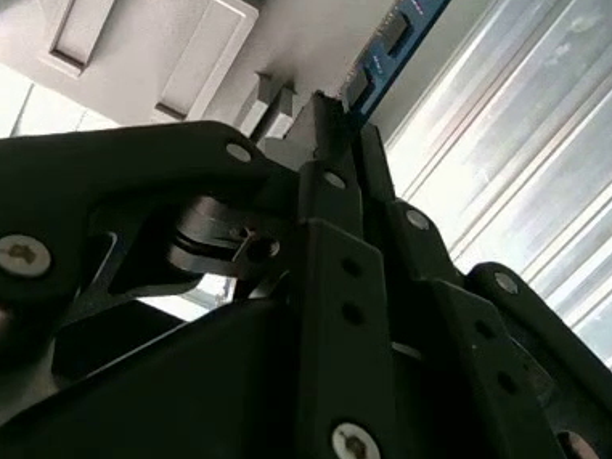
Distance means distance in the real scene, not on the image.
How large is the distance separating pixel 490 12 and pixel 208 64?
0.361 feet

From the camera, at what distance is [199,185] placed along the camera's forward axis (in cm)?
10.4

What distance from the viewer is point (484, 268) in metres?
0.125

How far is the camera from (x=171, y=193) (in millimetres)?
101

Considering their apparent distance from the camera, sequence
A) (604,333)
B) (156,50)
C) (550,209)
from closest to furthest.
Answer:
(156,50)
(550,209)
(604,333)

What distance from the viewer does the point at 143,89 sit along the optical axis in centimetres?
25.0

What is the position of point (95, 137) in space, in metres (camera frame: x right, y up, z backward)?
(-0.033, 0.015, -0.099)

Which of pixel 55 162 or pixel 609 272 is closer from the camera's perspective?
pixel 55 162

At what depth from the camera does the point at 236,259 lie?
11.3cm

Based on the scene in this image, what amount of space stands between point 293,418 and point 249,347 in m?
0.014

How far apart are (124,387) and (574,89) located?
0.242 metres

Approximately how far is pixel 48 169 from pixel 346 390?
0.050m

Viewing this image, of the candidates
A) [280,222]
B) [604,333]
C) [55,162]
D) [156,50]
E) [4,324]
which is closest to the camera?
[4,324]

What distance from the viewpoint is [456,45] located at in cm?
24.4

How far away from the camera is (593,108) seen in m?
0.264

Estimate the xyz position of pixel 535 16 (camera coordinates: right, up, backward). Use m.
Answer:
(0.088, 0.082, -0.241)

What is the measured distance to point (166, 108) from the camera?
0.835 ft

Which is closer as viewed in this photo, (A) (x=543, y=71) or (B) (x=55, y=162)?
(B) (x=55, y=162)

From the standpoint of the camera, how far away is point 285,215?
115mm

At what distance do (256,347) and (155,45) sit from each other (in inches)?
7.36

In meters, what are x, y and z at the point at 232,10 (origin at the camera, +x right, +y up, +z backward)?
(-0.027, 0.079, -0.223)

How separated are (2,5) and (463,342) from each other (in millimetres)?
220

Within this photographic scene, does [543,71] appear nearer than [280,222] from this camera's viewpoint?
No
